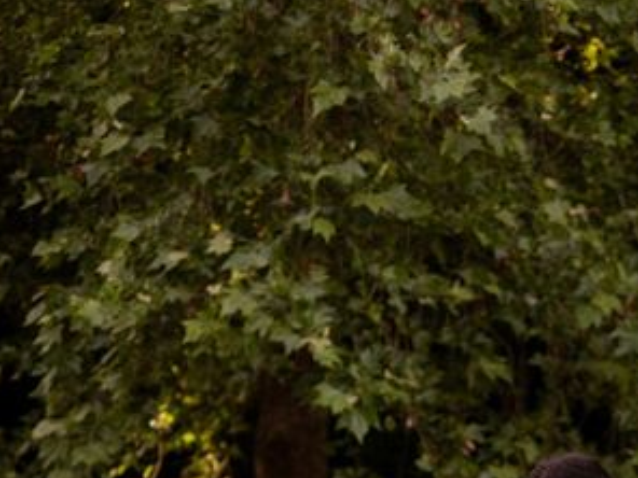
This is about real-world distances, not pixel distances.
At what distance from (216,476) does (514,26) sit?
5018 millimetres

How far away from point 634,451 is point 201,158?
2.41 meters

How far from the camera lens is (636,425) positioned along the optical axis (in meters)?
10.4

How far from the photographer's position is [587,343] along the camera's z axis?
35.2 feet

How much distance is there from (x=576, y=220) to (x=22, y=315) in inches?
209

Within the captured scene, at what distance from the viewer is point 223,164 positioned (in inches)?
393

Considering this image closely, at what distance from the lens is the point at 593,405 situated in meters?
11.1

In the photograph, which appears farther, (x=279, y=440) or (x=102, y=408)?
(x=279, y=440)

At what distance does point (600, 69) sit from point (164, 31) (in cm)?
353

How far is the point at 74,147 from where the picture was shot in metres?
11.6

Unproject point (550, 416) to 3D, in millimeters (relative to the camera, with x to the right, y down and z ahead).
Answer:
(1099, 845, 10923)

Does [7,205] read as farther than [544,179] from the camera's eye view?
Yes

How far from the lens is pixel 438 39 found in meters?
9.51

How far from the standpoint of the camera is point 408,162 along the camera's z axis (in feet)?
32.4

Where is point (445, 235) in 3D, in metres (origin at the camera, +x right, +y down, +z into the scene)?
(0.58, -0.01, 10.59)

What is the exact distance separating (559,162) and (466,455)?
5.77 ft

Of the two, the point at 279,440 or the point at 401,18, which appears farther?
the point at 279,440

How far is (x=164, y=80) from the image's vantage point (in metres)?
10.4

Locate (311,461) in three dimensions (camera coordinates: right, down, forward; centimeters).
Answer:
(-4, 120, 1241)

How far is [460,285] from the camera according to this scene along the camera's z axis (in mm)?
10440

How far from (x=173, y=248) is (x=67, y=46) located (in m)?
1.96
